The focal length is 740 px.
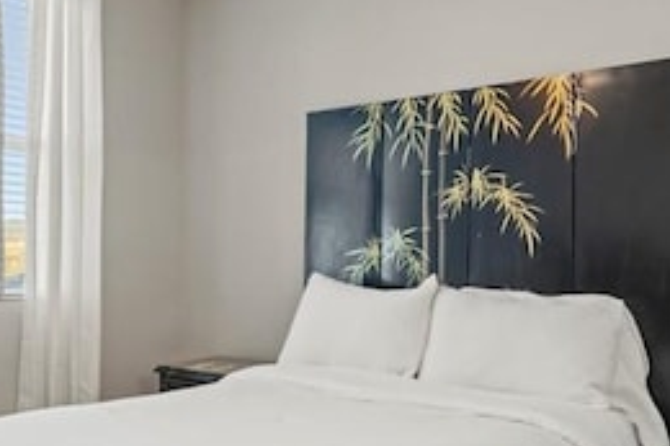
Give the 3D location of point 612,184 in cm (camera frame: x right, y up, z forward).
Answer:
(101, 13, 286)

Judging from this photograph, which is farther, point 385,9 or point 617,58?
point 385,9

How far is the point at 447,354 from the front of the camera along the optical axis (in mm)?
2747

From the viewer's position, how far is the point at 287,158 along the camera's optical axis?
388 centimetres

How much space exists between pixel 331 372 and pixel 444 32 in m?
1.61

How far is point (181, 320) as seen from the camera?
13.9ft

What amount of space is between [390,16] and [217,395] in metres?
1.99

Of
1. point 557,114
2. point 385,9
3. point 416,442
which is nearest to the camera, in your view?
point 416,442

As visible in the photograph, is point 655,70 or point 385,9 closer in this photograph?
point 655,70

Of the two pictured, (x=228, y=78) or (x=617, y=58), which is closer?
(x=617, y=58)

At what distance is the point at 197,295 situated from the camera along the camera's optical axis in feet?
13.8

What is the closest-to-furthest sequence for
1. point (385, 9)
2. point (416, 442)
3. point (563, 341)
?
point (416, 442) < point (563, 341) < point (385, 9)

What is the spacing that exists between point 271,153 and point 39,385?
1650 mm

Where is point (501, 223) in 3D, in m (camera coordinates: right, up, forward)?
(0.66, -0.01, 3.09)

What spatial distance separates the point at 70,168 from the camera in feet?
11.5

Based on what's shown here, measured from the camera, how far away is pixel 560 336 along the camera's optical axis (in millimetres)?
2560

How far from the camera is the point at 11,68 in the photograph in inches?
135

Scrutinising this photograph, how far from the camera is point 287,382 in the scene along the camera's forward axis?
108 inches

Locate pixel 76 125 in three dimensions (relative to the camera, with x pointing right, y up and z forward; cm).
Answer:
(-126, 47, 353)

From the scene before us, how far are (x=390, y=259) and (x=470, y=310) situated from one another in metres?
0.66

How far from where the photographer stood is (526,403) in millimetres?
2292

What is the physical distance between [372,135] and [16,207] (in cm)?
171

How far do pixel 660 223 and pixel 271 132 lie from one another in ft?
6.47
